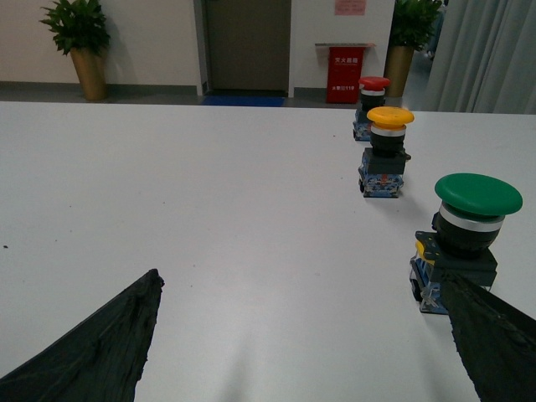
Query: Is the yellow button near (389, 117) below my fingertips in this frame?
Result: no
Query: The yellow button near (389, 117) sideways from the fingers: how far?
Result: 3.5 inches to the right
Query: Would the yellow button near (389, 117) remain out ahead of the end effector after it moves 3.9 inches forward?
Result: yes
